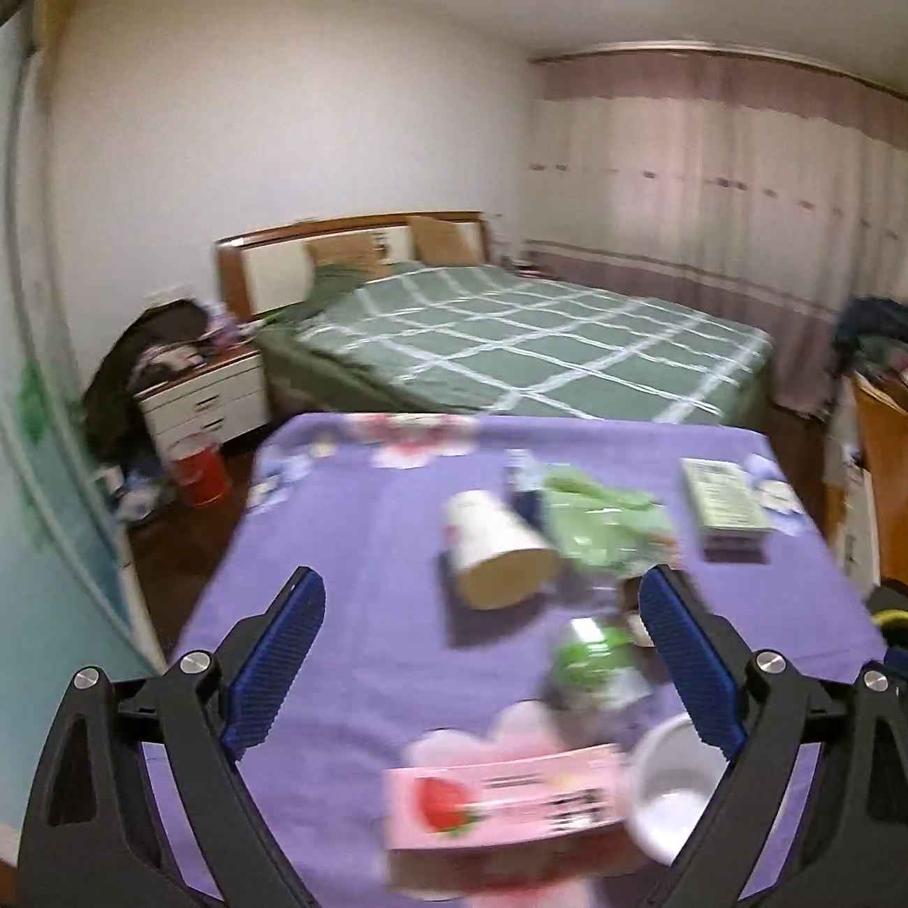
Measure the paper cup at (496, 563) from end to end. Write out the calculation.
Actual size ≈ 9.5 cm
Endpoints: (445, 517), (532, 596)
Size in pixels = √((532 − 445)² + (596 − 517)²) = 118 px
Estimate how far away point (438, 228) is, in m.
2.469
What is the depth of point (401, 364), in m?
1.271
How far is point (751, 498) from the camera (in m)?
0.383
